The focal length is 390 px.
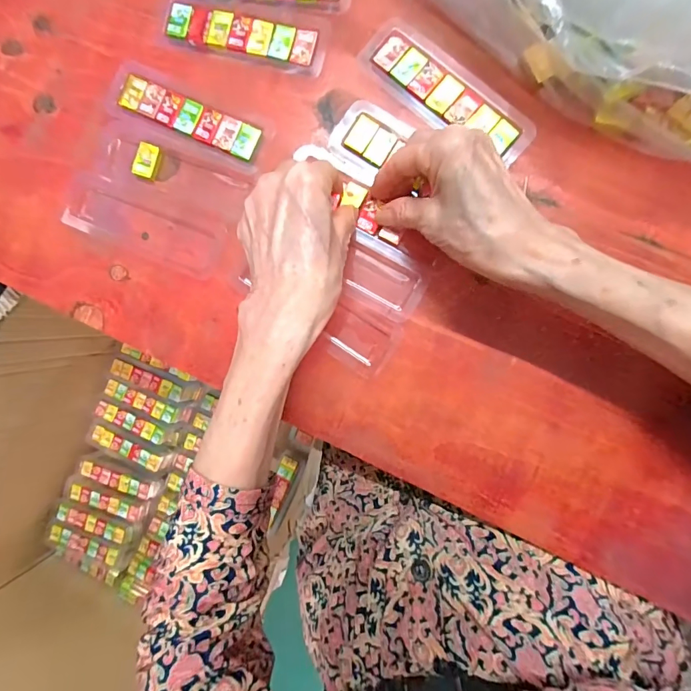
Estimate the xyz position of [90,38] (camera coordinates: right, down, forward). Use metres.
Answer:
(-0.213, -0.256, 0.309)

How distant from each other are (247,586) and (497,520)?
18.4cm

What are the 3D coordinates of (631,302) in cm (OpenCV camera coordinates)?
(14.6, -2.3, 20.6)

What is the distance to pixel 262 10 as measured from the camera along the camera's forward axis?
291 mm

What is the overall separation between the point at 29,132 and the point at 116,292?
160 millimetres

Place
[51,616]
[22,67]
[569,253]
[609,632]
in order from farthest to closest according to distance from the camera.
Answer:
[51,616]
[22,67]
[609,632]
[569,253]

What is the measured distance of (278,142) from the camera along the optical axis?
0.30m

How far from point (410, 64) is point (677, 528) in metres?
0.39

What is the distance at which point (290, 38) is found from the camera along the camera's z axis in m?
0.29

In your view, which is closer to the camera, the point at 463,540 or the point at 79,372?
the point at 463,540

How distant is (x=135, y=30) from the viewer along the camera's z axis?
0.30 m

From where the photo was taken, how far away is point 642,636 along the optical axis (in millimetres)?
286

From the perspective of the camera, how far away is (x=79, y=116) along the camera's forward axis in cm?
31.2

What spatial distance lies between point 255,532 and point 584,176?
1.105ft

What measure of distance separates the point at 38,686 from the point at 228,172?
69.3 centimetres

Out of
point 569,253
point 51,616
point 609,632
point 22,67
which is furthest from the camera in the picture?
point 51,616

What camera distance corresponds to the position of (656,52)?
223mm

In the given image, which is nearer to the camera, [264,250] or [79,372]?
[264,250]

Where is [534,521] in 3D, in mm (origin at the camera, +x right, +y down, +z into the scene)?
(137, 128, 298)

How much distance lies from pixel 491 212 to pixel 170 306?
0.24 metres

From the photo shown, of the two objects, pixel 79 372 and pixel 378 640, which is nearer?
pixel 378 640

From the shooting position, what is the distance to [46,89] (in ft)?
1.03

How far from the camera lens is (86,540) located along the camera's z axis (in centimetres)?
63.1
